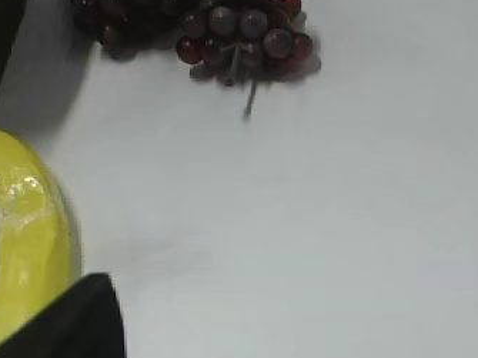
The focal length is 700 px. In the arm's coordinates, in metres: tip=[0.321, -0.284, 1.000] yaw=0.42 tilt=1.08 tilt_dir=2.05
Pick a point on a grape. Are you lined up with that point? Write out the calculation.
Grape: pixel (194, 3)
Where the gripper would land if lowered vertically: below the image
Error right in the image ~ -0.095 m
Error up in the image ~ 0.314 m
Image right, in the arm's axes = (cos(yaw), sin(yaw)) = (cos(0.42), sin(0.42)) = (0.913, 0.408)
Image up, in the arm's axes = (-sin(yaw), cos(yaw)) = (-0.408, 0.913)
Move = error right * image right + error up * image up = -0.095 * (0.913, 0.408) + 0.314 * (-0.408, 0.913) = (-0.215, 0.248) m
New position = tip + move = (0.321, -0.284) + (-0.215, 0.248) = (0.106, -0.036) m
Distance to move = sqrt((-0.215)**2 + 0.248**2) = 0.328 m
Lined up (within 0.02 m)? 0.328 >= 0.02, so no
